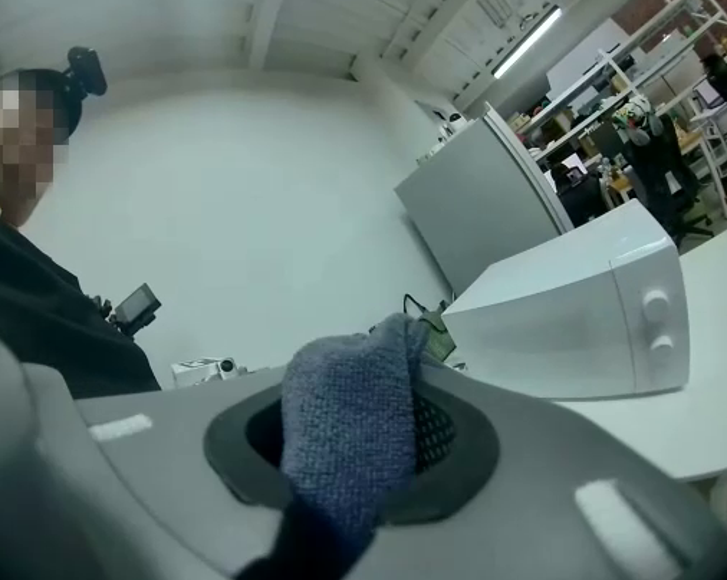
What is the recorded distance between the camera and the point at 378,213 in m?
1.01

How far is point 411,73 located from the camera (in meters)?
1.47

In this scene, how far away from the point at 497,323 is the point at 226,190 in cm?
97.8

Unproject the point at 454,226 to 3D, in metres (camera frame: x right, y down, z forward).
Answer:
(0.383, -0.258, 0.832)

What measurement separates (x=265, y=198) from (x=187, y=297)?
0.47 metres

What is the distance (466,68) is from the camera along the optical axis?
176.7 cm

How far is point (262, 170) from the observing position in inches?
31.24

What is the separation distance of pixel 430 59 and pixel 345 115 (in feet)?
5.28

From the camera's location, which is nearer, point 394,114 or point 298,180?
point 298,180

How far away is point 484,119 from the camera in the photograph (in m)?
0.58

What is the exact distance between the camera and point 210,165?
2.267ft

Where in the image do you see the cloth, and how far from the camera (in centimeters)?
[351, 435], 6.3 centimeters

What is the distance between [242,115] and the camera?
808 mm

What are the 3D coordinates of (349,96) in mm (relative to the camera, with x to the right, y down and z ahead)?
(-103, -1454, 1241)

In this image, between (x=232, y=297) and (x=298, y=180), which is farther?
(x=298, y=180)

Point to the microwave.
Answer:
[592, 309]

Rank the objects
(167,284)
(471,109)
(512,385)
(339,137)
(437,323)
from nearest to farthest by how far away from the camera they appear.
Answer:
(512,385) → (167,284) → (437,323) → (339,137) → (471,109)

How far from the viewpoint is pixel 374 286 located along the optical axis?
34.99 inches

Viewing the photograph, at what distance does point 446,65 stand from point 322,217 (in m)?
2.73
